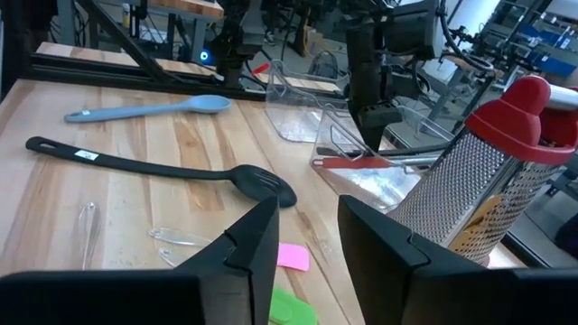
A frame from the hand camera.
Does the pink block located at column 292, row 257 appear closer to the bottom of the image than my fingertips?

yes

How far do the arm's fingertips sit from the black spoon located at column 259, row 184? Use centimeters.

29.8 centimeters

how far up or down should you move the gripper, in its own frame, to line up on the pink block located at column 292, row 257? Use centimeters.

down 17.0 centimeters

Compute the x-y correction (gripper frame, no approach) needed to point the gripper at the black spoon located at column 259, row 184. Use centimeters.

left 5.0 centimeters, down 11.6 centimeters

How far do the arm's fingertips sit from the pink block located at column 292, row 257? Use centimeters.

25.3 centimeters

